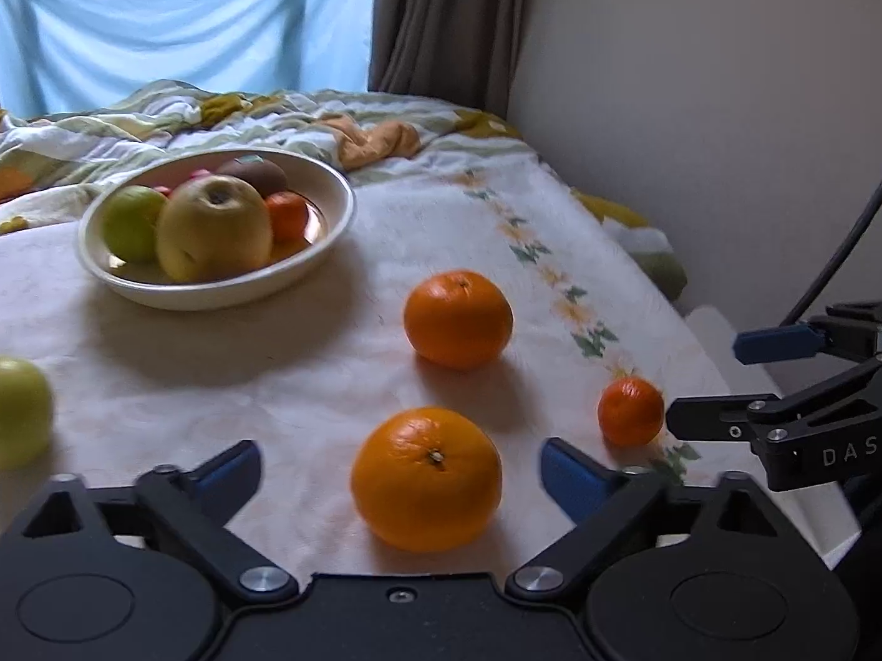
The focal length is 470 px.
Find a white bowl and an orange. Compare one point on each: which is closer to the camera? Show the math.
White bowl: at (315, 181), depth ≈ 33.6 cm
Orange: at (426, 474), depth ≈ 15.2 cm
Comparison: 15.2 < 33.6
Closer to the camera: orange
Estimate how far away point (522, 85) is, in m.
1.183
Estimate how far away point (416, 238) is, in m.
0.333
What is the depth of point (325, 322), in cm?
25.9
